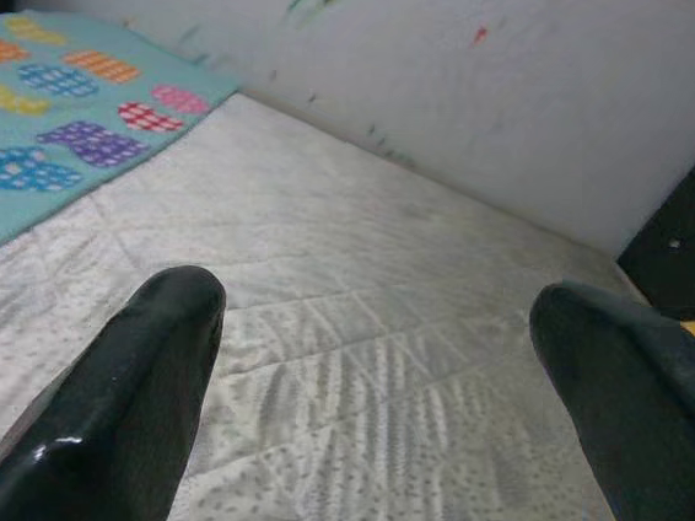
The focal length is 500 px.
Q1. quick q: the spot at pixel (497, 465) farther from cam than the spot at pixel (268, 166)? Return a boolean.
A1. False

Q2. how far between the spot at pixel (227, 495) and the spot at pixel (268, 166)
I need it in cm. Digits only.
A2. 71.8

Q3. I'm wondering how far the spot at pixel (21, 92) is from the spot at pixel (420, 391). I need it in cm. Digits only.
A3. 81.4

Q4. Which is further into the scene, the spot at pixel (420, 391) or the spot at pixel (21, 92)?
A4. spot at pixel (21, 92)

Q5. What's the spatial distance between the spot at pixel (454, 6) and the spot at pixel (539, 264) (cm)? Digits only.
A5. 66.4

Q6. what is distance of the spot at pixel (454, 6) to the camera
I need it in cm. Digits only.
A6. 122.2

